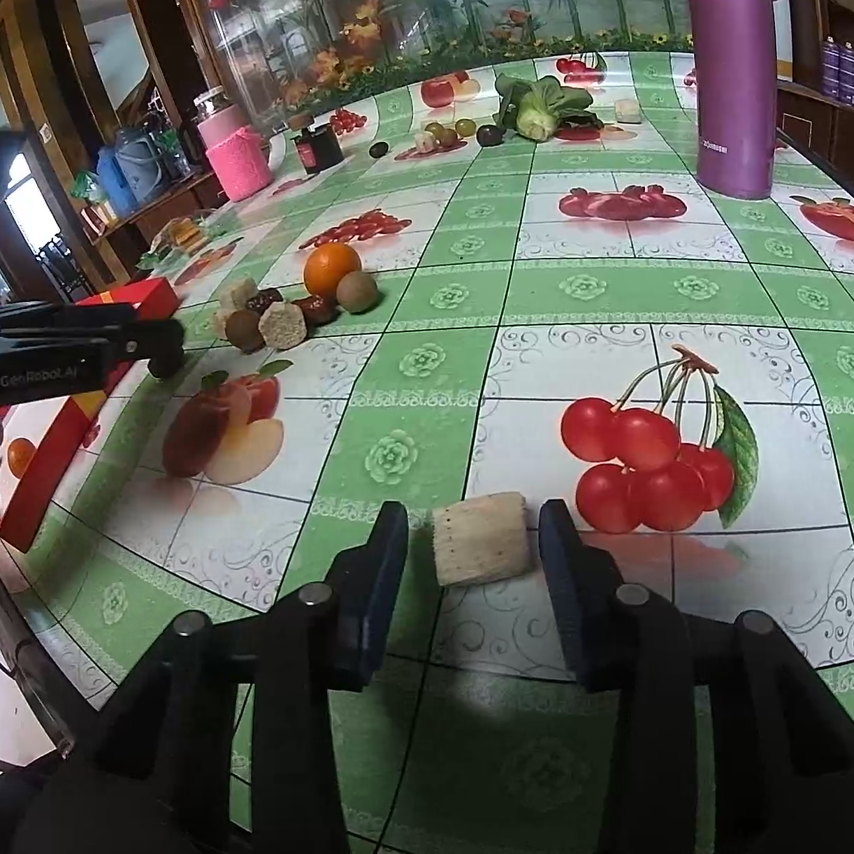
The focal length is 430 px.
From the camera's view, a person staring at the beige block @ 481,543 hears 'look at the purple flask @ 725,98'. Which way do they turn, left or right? right
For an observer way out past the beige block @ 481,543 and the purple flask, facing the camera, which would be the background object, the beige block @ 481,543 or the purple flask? the beige block
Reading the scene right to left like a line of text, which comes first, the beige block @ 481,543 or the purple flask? the purple flask
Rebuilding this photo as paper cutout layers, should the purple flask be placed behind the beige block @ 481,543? yes
